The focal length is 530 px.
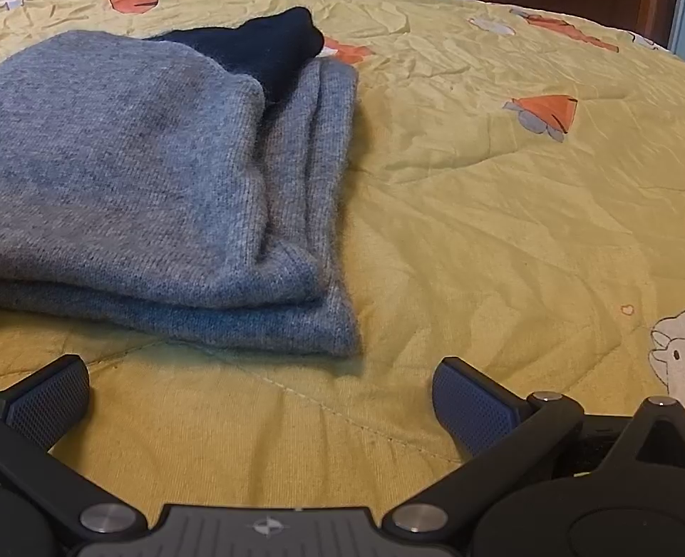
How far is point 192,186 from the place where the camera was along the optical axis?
18.4 centimetres

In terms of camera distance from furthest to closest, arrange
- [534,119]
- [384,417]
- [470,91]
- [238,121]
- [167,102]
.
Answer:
[470,91], [534,119], [167,102], [238,121], [384,417]

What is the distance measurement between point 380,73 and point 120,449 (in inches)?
12.94

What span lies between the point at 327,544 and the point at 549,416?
0.050 m

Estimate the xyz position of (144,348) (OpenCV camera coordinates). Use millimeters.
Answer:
(-58, 21, 148)

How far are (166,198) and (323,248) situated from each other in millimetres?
63

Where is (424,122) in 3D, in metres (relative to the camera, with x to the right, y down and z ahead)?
(0.050, -0.091, 0.301)

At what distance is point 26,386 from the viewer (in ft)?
0.306

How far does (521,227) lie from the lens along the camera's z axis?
0.720ft

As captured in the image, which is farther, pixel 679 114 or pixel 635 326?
pixel 679 114

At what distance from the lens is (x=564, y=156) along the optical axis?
282 millimetres

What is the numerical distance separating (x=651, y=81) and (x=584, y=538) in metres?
0.571

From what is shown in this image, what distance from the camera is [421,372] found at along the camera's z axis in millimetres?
154

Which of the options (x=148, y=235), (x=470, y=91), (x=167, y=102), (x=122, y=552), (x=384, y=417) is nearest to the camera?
(x=122, y=552)

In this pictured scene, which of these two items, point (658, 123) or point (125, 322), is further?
point (658, 123)

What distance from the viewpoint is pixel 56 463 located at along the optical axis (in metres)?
0.064

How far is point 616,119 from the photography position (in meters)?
0.342

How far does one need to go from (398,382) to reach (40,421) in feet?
0.314

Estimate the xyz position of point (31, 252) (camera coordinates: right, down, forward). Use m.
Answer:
(-0.092, -0.007, 0.139)

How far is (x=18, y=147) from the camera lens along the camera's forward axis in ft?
0.589

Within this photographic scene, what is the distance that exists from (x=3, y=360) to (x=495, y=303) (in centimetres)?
16.2

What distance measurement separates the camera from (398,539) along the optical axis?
0.194 ft
